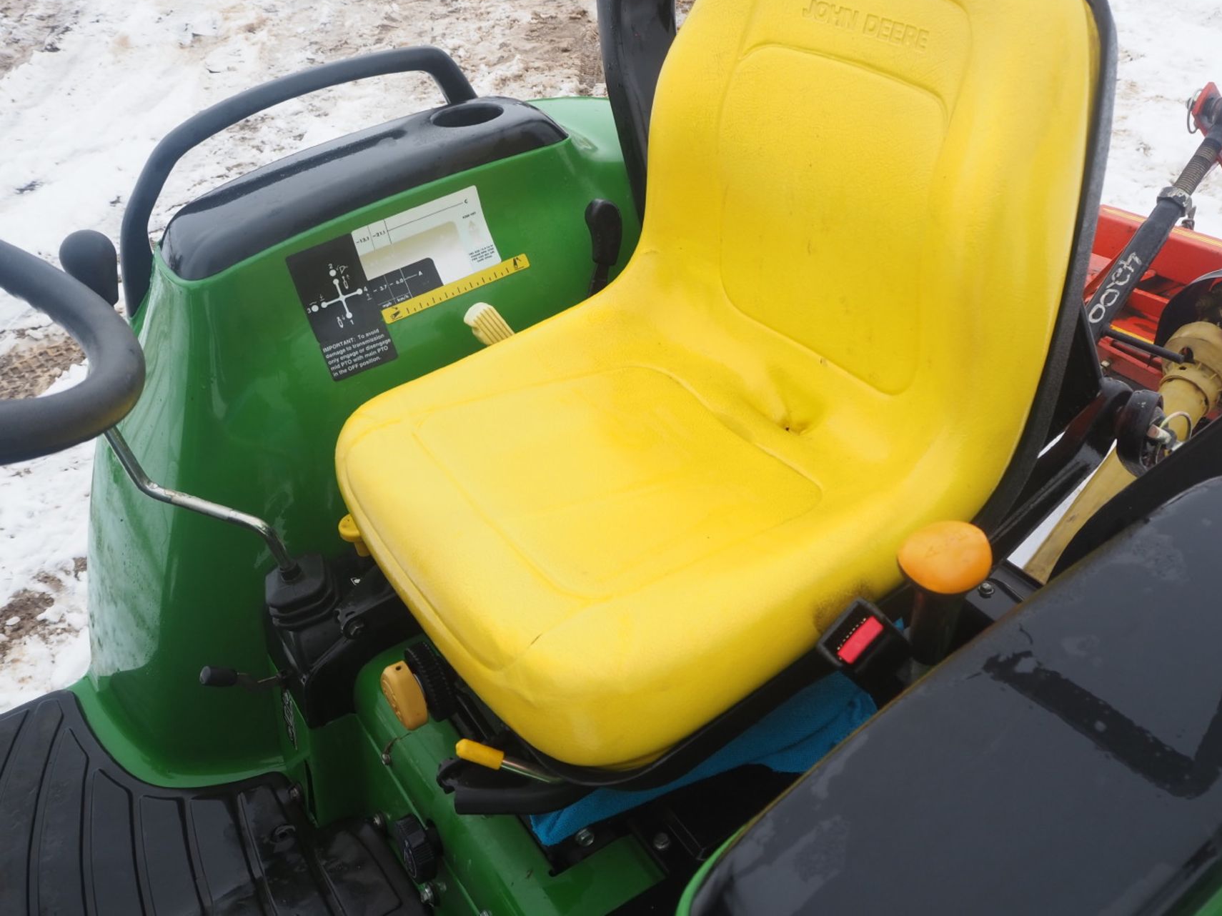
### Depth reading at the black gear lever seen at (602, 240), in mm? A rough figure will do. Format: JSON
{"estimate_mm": 1360}

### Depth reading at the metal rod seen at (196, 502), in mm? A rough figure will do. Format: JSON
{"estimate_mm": 1072}

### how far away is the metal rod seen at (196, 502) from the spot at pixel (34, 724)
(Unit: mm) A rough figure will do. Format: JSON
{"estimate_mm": 434}

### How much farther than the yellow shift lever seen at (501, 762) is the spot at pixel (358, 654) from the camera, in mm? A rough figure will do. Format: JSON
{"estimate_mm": 171}

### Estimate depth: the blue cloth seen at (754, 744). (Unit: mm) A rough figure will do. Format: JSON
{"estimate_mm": 1079}

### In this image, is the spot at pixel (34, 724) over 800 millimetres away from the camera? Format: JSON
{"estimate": true}

